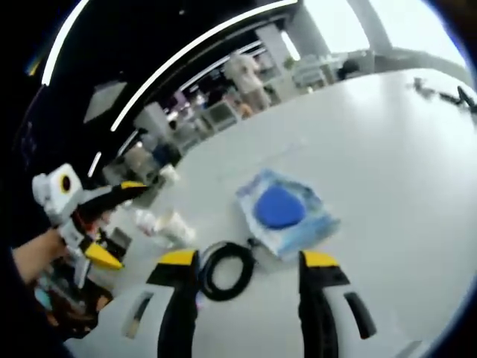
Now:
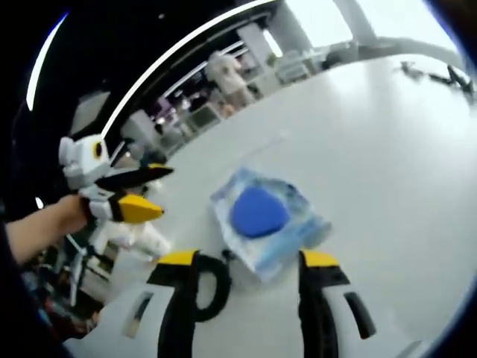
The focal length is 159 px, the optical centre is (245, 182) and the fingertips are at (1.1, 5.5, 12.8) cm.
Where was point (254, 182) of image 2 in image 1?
[276, 182]
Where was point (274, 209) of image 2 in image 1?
[293, 206]
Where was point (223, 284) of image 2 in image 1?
[247, 267]
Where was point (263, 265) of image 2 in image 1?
[285, 250]
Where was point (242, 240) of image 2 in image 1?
[266, 230]
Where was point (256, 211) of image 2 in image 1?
[278, 207]
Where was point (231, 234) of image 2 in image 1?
[256, 225]
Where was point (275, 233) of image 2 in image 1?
[294, 225]
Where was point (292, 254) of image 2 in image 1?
[307, 243]
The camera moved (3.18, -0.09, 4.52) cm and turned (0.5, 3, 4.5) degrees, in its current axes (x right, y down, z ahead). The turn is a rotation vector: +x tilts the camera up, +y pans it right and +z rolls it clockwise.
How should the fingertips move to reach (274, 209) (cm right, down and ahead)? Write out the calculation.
In image 1: (293, 206)
Lens distortion: too large to triangulate
Depth by eye: about 22.0 cm
Right of the camera = (x - centre x) * depth / focal length = (274 - 245) * 22.0 / 159 = 4.0 cm
Down from the camera = (y - centre y) * depth / focal length = (209 - 182) * 22.0 / 159 = 3.7 cm
From the fingertips = (right, down, depth) - fingertips = (4.0, 3.7, 22.0) - (1.1, 5.5, 12.8) = (2.9, -1.8, 9.2) cm
If I closed now, would that point be between the fingertips? no
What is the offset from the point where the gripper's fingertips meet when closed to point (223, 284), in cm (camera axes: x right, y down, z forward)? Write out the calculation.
In image 1: (247, 267)
Lens distortion: too large to triangulate
Depth by eye: about 17.3 cm
Right of the camera: about -2.8 cm
Down from the camera: about 13.2 cm
From the fingertips = (right, down, depth) - fingertips = (-2.8, 13.2, 17.3) - (1.1, 5.5, 12.8) = (-3.9, 7.7, 4.5) cm
If I closed now, would that point be between the fingertips? no
